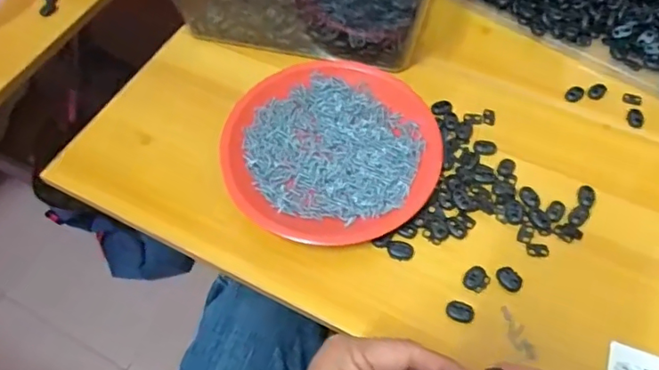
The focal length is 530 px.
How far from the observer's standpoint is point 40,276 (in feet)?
3.052

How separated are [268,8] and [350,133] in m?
0.180

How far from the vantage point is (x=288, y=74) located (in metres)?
0.522

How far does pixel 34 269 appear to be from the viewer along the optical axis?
931 millimetres

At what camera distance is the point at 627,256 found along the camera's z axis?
0.443 m

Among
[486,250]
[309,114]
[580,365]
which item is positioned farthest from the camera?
[309,114]

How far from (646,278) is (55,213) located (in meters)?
0.815

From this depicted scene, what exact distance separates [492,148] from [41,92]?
3.249 ft

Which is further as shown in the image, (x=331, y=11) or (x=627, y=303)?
(x=331, y=11)

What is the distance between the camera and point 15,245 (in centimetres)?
94.8

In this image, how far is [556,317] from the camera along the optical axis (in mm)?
422

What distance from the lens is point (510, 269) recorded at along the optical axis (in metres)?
0.438

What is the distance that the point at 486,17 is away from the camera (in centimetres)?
58.6

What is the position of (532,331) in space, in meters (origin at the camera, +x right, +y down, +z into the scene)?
(0.158, 0.113, 0.417)

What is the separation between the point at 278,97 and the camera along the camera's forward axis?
1.689 feet

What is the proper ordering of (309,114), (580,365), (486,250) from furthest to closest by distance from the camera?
(309,114), (486,250), (580,365)

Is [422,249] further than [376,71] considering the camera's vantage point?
No

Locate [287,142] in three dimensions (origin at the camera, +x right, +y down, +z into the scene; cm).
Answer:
(-4.0, -4.0, 49.4)

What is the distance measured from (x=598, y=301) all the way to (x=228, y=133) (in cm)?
34.4

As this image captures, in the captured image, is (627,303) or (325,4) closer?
(627,303)

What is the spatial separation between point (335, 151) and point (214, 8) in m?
0.233

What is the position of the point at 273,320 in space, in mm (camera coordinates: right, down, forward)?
(-50, 120, 477)

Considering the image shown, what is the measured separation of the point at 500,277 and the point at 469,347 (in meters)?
0.064
